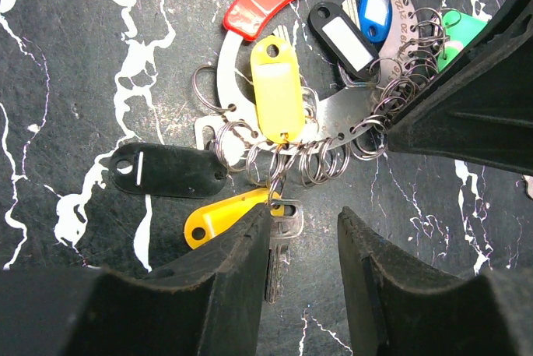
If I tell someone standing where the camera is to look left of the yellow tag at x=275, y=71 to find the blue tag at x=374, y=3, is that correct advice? no
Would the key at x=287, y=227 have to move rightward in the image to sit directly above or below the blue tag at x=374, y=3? yes
